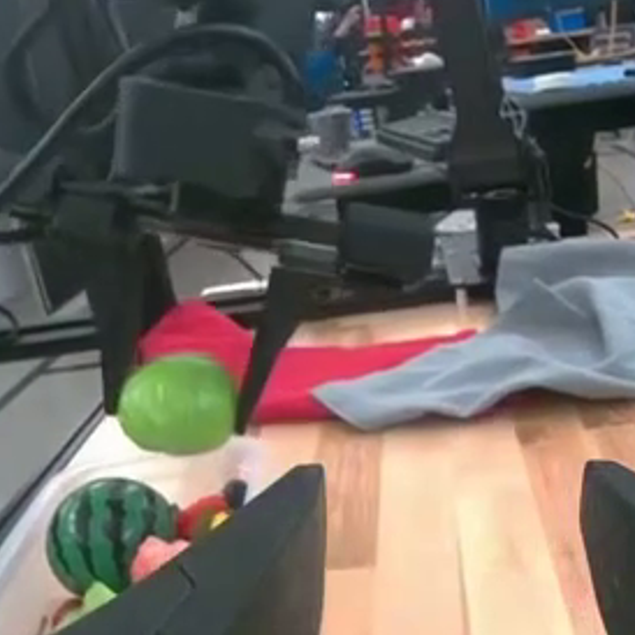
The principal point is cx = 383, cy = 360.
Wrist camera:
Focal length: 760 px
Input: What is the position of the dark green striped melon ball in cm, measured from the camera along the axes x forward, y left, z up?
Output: (35.7, 12.8, -7.1)
